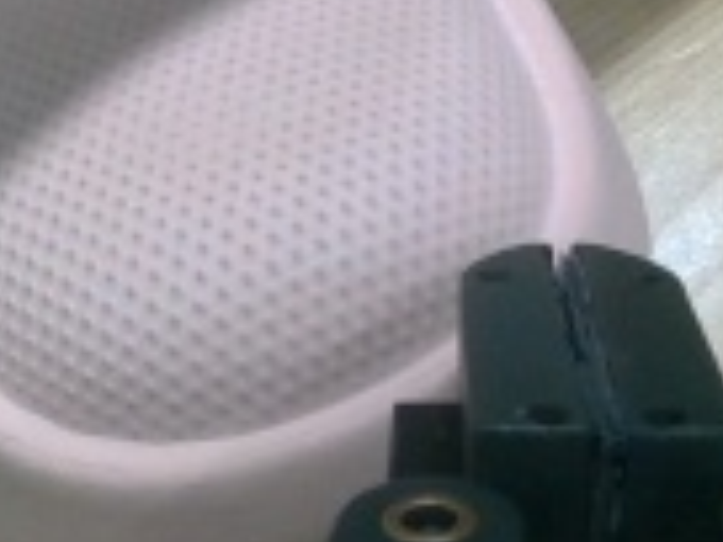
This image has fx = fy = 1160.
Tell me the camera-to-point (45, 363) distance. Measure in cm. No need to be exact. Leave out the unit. 11
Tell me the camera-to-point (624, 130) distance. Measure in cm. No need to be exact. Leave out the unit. 17
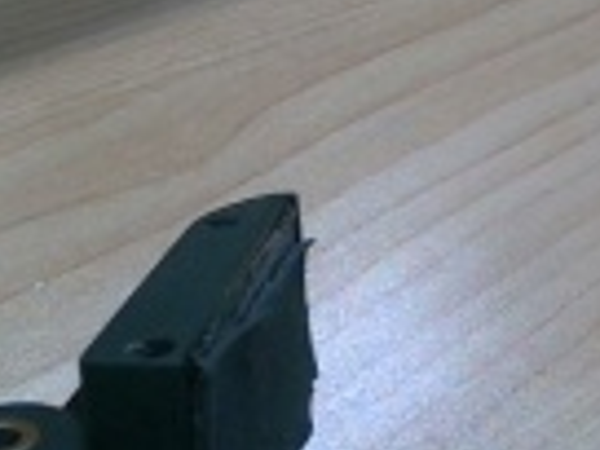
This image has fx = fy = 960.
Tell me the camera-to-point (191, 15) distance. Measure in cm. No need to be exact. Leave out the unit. 19
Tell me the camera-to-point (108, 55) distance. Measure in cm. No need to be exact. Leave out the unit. 19
